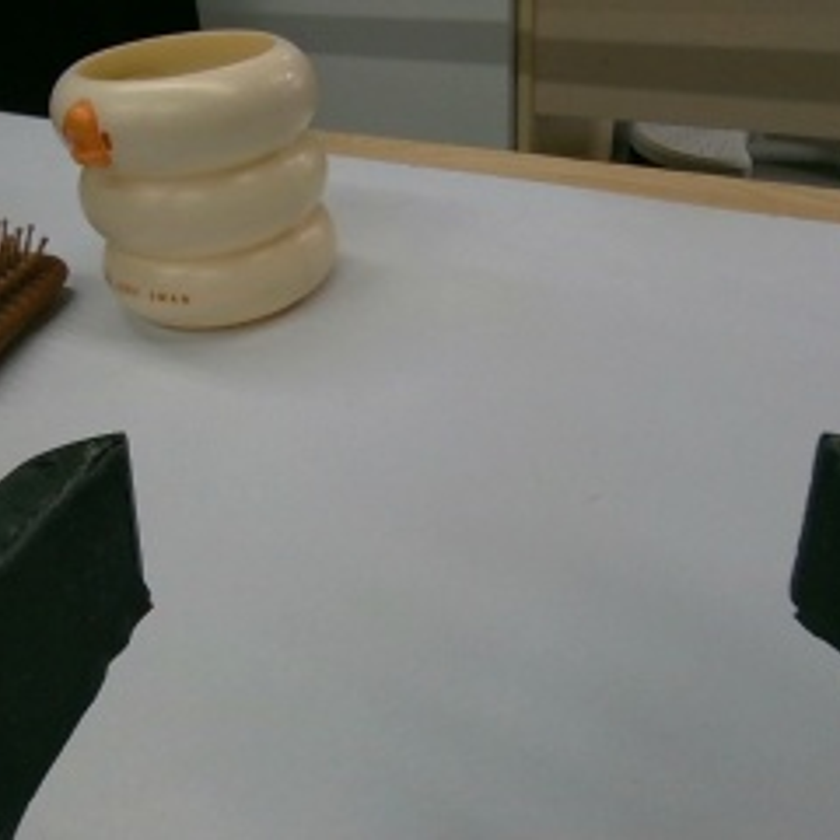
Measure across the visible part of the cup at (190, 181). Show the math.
Actual size ≈ 9.4 cm
Opposite edges: (81, 195), (324, 165)
Size in pixels = √((324 − 81)² + (195 − 165)²) = 245 px
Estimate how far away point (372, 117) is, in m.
1.58
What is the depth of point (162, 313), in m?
0.31
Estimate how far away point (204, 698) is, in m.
0.18
